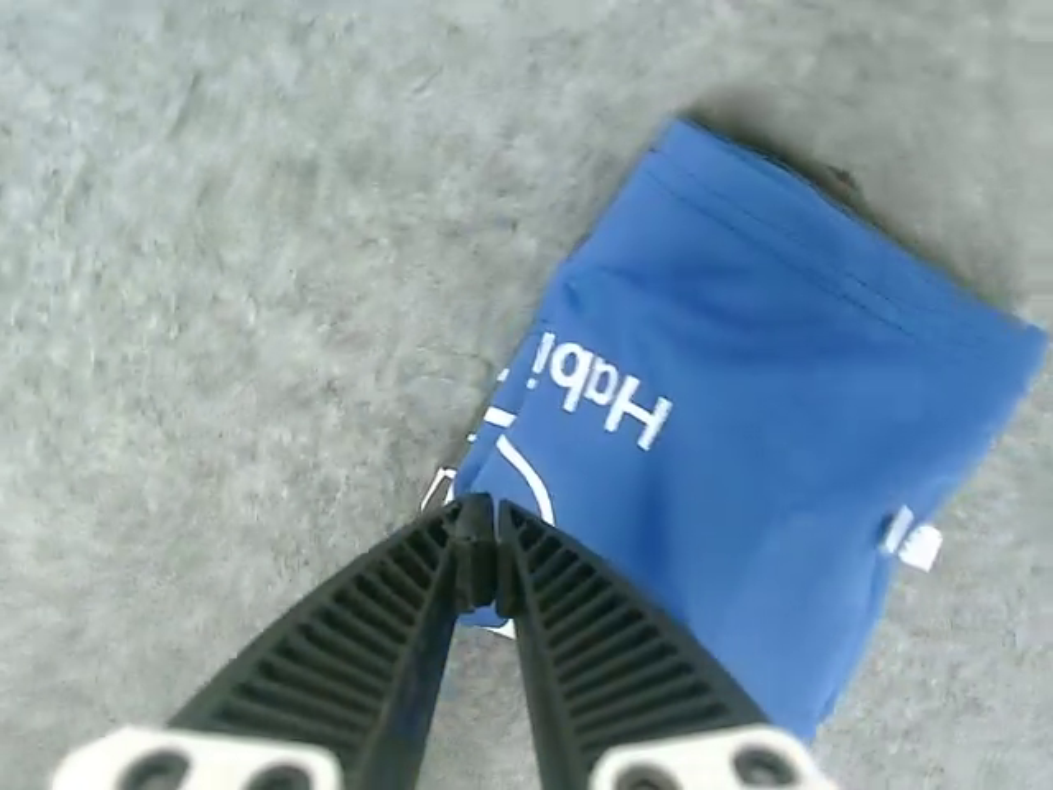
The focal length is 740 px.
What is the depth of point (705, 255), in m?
0.228
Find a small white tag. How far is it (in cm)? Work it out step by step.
Location: (918, 550)
Edge pixels: (912, 565), (931, 526)
Apparent span = sqrt((931 - 912)**2 + (565 - 526)**2) = 43 px
Physical span ~ 1.5 cm
Depth = focal length * physical span / apparent span = 740 * 1.5 / 43 = 25.8 cm
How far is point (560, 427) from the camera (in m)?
0.227
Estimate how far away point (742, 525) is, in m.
0.234
